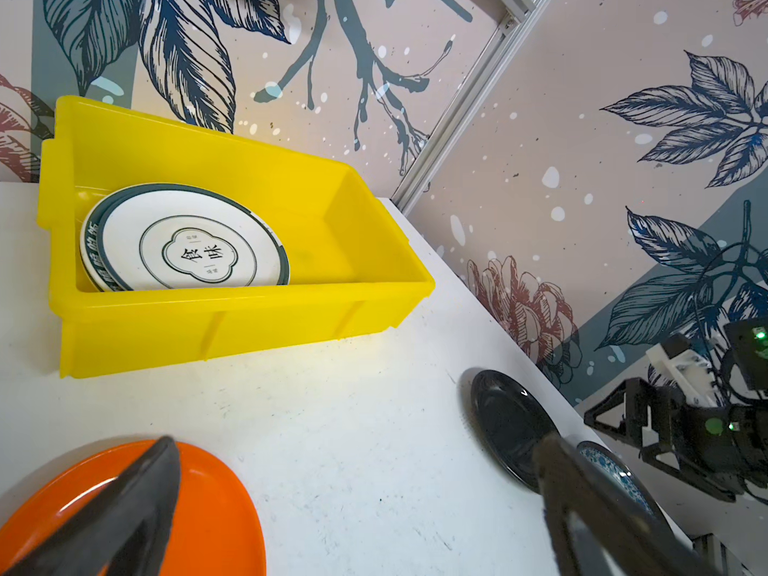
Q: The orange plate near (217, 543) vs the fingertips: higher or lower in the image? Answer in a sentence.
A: The orange plate near (217, 543) is lower in the image.
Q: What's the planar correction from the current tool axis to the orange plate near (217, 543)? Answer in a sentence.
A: To center the orange plate near (217, 543) on the tool axis, the gripper moves 9.3 cm to the left and 18.6 cm down.
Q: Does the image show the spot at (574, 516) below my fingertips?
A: Yes.
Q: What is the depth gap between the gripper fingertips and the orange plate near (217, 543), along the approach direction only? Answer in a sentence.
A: In the gripper's forward direction, the gap from the tips to the orange plate measures 6.9 cm.
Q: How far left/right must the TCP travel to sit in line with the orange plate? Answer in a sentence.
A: The lateral shift required before the jaws line up with the orange plate is 9.3 cm to the left.
